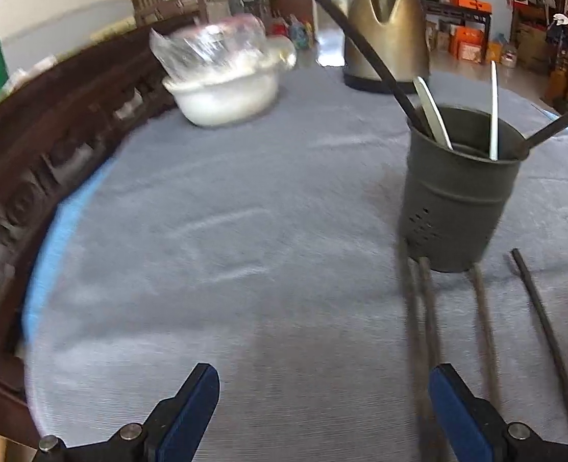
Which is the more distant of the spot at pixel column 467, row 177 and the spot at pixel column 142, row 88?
Of the spot at pixel column 467, row 177 and the spot at pixel column 142, row 88, the more remote from the camera is the spot at pixel column 142, row 88.
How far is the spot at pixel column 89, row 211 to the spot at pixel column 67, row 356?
The vector from the spot at pixel column 89, row 211 to the spot at pixel column 67, row 356 has a length of 199mm.
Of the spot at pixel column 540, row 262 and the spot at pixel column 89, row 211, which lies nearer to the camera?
Between the spot at pixel column 89, row 211 and the spot at pixel column 540, row 262, the nearer to the camera turns out to be the spot at pixel column 540, row 262.
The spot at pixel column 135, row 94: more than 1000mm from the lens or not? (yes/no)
No.
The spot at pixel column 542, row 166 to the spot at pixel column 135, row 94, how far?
The actual distance between the spot at pixel column 542, row 166 and the spot at pixel column 135, row 94 is close to 686mm.
